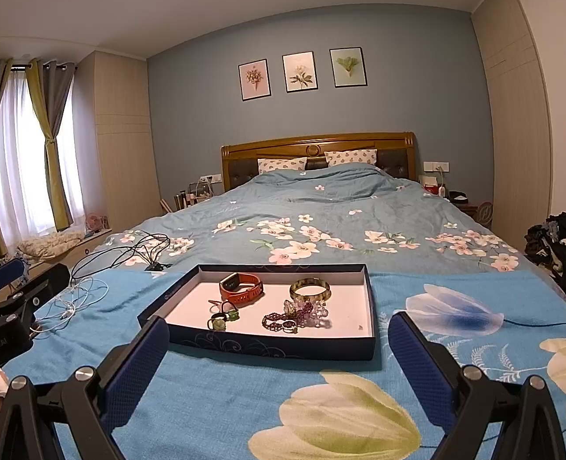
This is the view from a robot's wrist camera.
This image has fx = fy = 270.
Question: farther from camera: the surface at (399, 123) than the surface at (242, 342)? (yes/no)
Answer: yes

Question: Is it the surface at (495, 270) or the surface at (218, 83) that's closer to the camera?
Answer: the surface at (495, 270)

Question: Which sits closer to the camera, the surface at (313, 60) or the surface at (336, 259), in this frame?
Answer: the surface at (336, 259)

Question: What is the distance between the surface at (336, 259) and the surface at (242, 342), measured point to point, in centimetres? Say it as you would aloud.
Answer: forty-four centimetres

